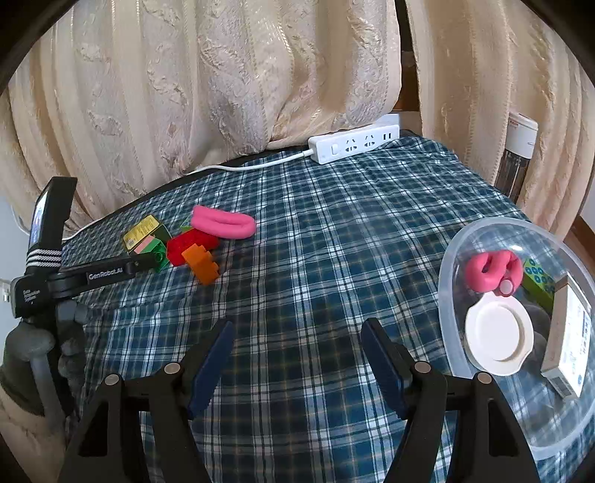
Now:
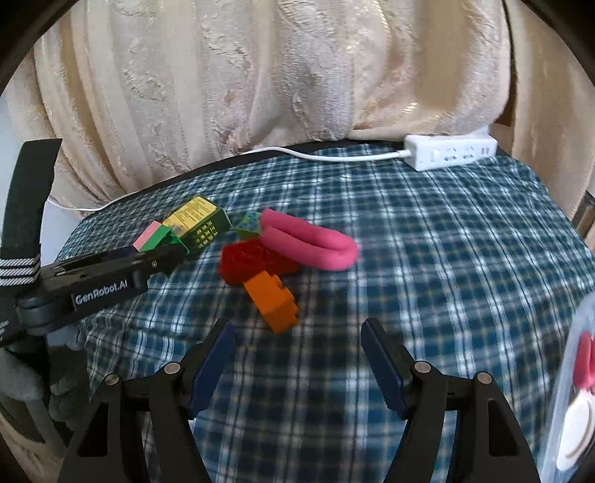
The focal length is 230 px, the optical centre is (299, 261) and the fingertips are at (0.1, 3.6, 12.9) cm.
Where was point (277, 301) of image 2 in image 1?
[200, 258]
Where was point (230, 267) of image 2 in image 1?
[176, 251]
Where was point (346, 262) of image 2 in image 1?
[247, 231]
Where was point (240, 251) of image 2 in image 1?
[182, 239]
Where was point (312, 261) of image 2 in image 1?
[224, 234]
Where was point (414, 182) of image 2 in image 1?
[316, 173]
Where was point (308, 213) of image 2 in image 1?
[231, 209]
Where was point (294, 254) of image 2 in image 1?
[212, 231]
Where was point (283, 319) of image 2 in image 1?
[207, 273]
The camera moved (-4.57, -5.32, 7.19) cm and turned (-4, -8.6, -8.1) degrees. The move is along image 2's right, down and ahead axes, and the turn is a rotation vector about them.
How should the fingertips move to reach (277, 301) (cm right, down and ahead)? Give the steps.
Match in image 1: (200, 258)
Lens distortion: small
Corrected for the turn = (200, 258) rotated by (4, 8.6, 8.1) degrees = (241, 232)
Parallax in y = 232 − 301 = -69 px
Pixels from centre = 232 − 261 = -29 px
Depth = (focal length × move down − pixels from centre × move ahead) / parallax = (230 × (-5.32) − (-29) × 7.19) / (-69) = (-1223.6 − (-208.51)) / (-69) = -1015.09 / (-69) = 14.7 cm
Right of the camera = (x − centre x) × depth / focal length = (277 − 299) × 14.7 / 230 = -1.4 cm
Down from the camera = (y − centre y) × depth / focal length = (301 − 261) × 14.7 / 230 = 2.6 cm
Offset = (right, down, depth) − fingertips = (-1.4, 2.6, 14.7) − (0.1, 3.6, 12.9) = (-1.5, -1.0, 1.8) cm
Between the fingers? no
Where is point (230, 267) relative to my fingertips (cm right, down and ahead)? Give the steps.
Match in image 1: (176, 251)
Lens distortion: too large to triangulate
Estimated depth ≈ 18.1 cm
Right of the camera ≈ -5.6 cm
Down from the camera ≈ 0.5 cm
Offset = (right, down, depth) − fingertips = (-5.6, 0.5, 18.1) − (0.1, 3.6, 12.9) = (-5.7, -3.1, 5.2) cm
Between the fingers? no
